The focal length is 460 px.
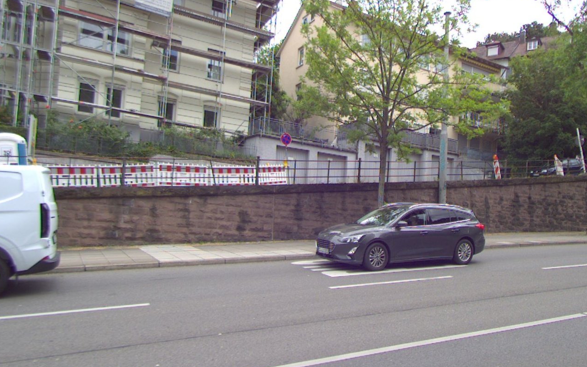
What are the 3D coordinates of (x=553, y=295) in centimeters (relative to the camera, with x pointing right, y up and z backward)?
(436, -180, -730)

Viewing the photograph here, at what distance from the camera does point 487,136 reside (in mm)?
38714

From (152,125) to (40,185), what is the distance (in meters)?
19.4

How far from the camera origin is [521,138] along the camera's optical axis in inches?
1301

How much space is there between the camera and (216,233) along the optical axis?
15.3 meters

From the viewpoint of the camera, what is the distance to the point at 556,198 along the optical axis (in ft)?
76.1

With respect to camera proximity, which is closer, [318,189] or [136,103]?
[318,189]

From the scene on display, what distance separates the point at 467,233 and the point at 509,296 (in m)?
4.57

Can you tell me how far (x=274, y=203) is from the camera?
1634 cm

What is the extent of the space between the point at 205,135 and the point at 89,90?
7.77 m

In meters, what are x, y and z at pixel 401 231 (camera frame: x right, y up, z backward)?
(2.56, -1.10, -10.57)

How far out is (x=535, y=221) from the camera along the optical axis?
2236 centimetres

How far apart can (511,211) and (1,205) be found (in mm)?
21230

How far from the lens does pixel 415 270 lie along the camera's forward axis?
31.1 ft

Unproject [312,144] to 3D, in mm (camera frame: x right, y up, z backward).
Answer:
(1215, 2225, -27533)

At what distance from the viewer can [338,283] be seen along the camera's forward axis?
8209mm

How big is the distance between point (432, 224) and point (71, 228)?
25.5 feet

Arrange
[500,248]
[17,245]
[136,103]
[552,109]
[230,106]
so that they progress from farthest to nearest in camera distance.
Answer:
[552,109] > [230,106] > [136,103] > [500,248] > [17,245]

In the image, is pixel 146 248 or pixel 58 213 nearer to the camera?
pixel 58 213

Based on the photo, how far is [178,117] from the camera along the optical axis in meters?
26.7

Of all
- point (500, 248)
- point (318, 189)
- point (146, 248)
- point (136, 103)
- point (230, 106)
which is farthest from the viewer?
point (230, 106)

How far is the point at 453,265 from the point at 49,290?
817 centimetres

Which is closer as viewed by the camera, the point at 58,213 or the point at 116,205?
the point at 58,213
